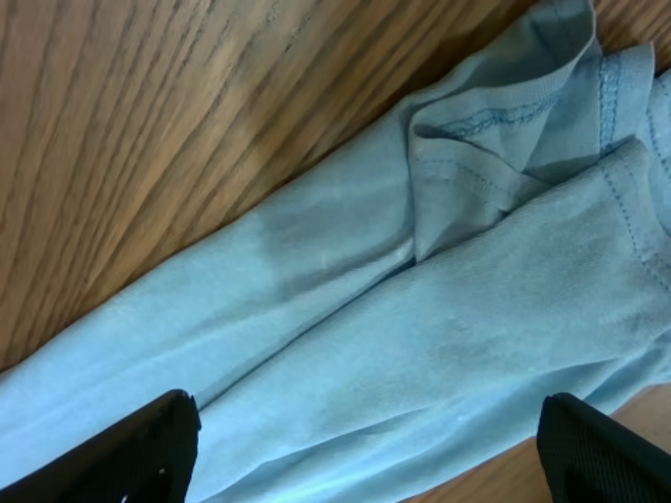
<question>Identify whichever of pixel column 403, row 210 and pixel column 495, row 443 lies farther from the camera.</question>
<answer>pixel column 495, row 443</answer>
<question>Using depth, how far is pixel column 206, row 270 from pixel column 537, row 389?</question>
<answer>roughly 15.9cm</answer>
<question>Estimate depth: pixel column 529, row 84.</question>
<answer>roughly 13.7cm</answer>
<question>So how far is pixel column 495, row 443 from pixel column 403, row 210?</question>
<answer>roughly 14.0cm</answer>
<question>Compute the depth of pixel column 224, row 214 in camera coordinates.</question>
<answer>roughly 17.7cm</answer>
